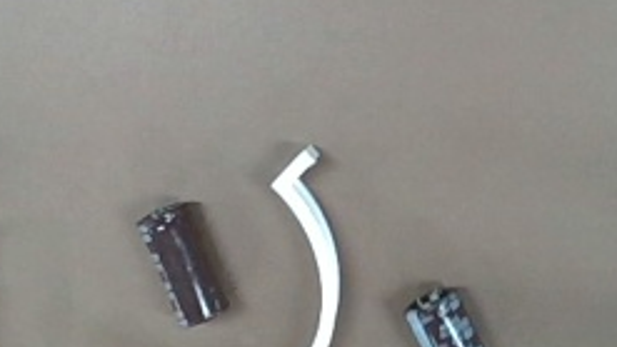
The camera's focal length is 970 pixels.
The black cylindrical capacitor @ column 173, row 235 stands 3cm high.
